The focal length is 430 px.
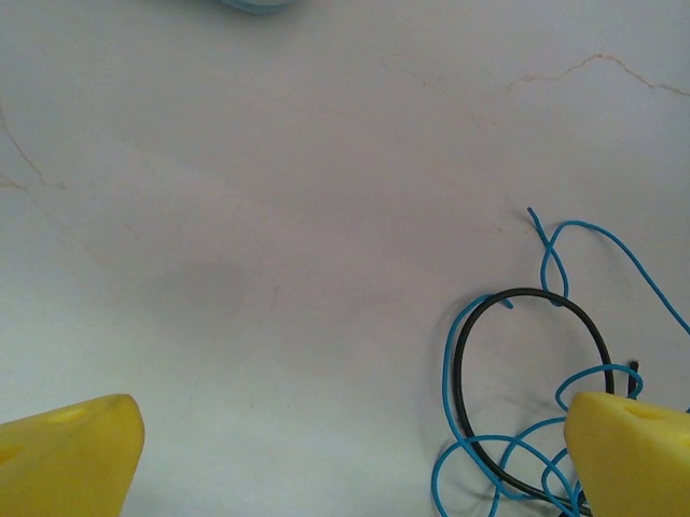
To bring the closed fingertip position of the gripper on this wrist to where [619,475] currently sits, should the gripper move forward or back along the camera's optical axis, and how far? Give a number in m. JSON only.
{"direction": "back", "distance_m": 0.017}

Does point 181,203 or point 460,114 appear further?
point 460,114

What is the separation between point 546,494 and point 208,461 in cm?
13.7

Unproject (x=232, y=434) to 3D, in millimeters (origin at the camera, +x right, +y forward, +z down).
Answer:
(-38, 140, 59)

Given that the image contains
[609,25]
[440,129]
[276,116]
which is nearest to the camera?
[276,116]

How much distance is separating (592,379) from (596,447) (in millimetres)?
127

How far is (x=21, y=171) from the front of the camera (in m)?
0.13

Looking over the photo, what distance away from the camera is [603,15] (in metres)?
0.21

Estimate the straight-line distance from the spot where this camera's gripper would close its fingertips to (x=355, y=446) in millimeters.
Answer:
68

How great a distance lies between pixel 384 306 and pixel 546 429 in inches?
3.66

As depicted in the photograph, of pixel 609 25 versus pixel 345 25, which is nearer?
pixel 345 25

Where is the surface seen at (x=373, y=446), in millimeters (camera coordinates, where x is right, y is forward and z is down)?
(10, 155, 69)

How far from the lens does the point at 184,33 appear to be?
144mm

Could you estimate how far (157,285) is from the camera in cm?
13.6

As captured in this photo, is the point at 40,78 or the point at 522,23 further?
the point at 522,23

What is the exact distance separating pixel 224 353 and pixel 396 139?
10.3cm

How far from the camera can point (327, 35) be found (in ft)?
0.53

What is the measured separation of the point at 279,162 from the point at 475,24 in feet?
0.37

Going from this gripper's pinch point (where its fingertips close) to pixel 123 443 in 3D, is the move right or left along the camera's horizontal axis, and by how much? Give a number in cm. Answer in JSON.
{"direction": "left", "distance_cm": 4.8}

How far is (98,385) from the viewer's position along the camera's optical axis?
12.8 cm

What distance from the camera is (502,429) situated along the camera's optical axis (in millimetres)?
174

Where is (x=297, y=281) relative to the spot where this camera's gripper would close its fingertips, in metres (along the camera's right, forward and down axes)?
(-0.019, 0.057, -0.026)

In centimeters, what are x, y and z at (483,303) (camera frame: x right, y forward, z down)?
(5.6, 17.1, 1.8)

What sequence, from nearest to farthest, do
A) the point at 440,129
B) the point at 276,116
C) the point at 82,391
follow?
the point at 82,391
the point at 276,116
the point at 440,129

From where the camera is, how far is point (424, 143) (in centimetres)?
17.2

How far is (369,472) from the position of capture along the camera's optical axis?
15.4 centimetres

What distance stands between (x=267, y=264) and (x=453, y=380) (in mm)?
86
